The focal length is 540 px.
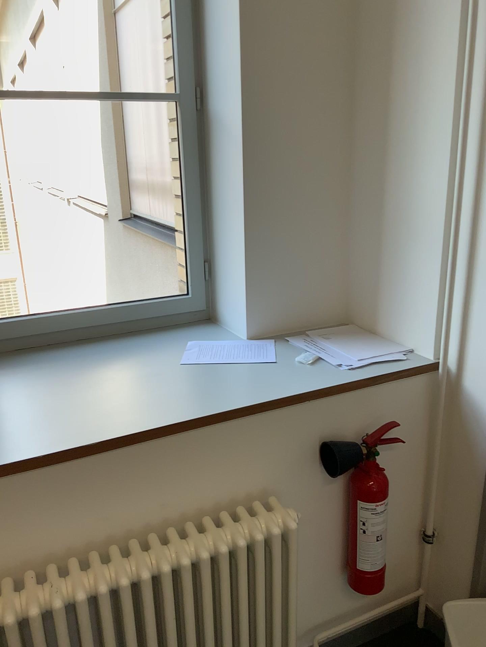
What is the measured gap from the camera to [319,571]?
1.65 metres

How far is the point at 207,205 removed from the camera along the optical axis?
6.52 ft

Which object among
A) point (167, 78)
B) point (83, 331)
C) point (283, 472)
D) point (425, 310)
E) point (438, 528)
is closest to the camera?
point (283, 472)

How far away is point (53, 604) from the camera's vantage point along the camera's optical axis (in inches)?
44.1

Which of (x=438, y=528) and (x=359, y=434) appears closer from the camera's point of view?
(x=359, y=434)

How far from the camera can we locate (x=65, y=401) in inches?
55.4

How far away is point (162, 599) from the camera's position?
124 cm

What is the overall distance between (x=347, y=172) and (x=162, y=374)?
94 cm

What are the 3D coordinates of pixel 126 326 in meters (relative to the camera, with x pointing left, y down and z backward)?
(0.42, 0.04, -1.96)

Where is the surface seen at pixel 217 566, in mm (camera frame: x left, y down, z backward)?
(57, 584, -1258)

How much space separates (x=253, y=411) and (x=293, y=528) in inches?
12.8

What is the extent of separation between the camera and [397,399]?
1.60m

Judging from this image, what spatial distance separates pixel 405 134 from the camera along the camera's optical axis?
159 centimetres

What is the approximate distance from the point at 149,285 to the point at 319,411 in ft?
9.68

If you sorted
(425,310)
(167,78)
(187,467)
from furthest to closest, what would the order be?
1. (167,78)
2. (425,310)
3. (187,467)

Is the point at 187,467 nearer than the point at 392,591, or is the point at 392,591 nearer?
the point at 187,467

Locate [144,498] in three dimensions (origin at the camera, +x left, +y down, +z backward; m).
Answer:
(0.24, 0.44, -1.31)

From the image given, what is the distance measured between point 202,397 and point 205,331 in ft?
1.94

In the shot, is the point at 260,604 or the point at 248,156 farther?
the point at 248,156

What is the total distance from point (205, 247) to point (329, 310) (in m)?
0.53

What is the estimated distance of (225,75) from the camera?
171 centimetres

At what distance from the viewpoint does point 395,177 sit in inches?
65.4

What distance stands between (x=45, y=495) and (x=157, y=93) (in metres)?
1.34
